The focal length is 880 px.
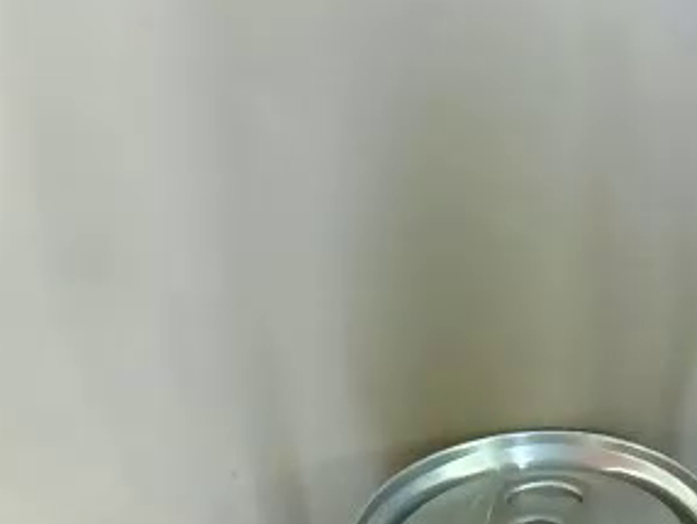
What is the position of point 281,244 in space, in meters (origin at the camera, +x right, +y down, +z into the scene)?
(-0.010, -0.003, 0.134)

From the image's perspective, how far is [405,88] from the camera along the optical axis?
123mm

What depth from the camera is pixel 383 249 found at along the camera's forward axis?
132 millimetres

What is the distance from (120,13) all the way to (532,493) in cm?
9.4

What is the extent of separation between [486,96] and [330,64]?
22 mm

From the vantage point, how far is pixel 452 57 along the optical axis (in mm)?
121

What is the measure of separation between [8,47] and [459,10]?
69 mm

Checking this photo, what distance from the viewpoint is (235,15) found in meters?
0.124

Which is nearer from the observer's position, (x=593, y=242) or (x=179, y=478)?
(x=593, y=242)

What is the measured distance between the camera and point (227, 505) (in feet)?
0.502

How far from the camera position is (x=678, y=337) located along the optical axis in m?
0.129

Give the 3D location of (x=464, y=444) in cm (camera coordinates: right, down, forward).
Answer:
(1.8, 2.8, 13.4)

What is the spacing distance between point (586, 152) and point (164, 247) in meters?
0.066

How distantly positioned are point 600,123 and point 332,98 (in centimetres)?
3.8

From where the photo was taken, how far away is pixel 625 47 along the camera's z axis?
0.116m

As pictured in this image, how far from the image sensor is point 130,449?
15.2 centimetres

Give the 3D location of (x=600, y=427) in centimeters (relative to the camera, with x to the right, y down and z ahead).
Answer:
(4.1, 2.6, 13.7)

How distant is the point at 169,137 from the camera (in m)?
0.131

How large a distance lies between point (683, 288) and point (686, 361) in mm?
12
